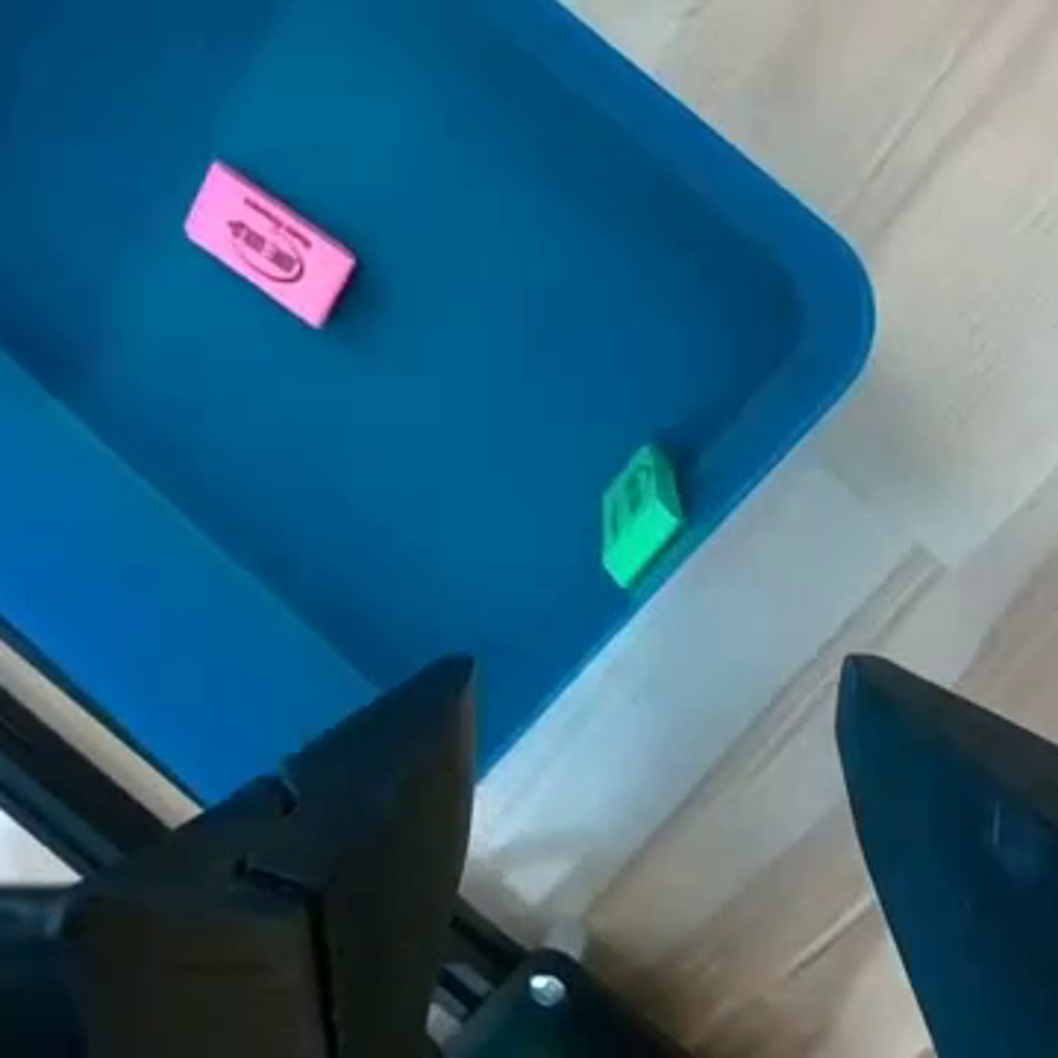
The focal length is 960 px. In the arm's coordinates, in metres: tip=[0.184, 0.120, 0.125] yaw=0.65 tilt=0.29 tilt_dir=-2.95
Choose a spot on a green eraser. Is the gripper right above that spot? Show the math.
Green eraser: at (642, 515)
Where the gripper would land: (772, 494)
Gap right in the image ~ -0.025 m
Gap up in the image ~ 0.002 m
Image right, in the arm's axes = (cos(yaw), sin(yaw)) = (cos(0.65), sin(0.65)) = (0.796, 0.605)
Image up, in the arm's axes = (-sin(yaw), cos(yaw)) = (-0.605, 0.796)
Move = gap right * image right + gap up * image up = -0.025 * (0.796, 0.605) + 0.002 * (-0.605, 0.796) = (-0.021, -0.014) m
New position = tip + move = (0.184, 0.120) + (-0.021, -0.014) = (0.163, 0.106) m
Distance to move = sqrt((-0.021)**2 + (-0.014)**2) = 0.025 m
Lined up (within 0.02 m)? 0.025 >= 0.02, so no
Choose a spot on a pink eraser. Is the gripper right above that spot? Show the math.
Pink eraser: at (268, 242)
Where the gripper would land: (772, 494)
Gap right in the image ~ -0.131 m
Gap up in the image ~ 0.064 m
Image right, in the arm's axes = (cos(yaw), sin(yaw)) = (cos(0.65), sin(0.65)) = (0.796, 0.605)
Image up, in the arm's axes = (-sin(yaw), cos(yaw)) = (-0.605, 0.796)
Move = gap right * image right + gap up * image up = -0.131 * (0.796, 0.605) + 0.064 * (-0.605, 0.796) = (-0.143, -0.028) m
New position = tip + move = (0.184, 0.120) + (-0.143, -0.028) = (0.041, 0.092) m
Distance to move = sqrt((-0.143)**2 + (-0.028)**2) = 0.146 m
Lined up (within 0.02 m)? 0.146 >= 0.02, so no
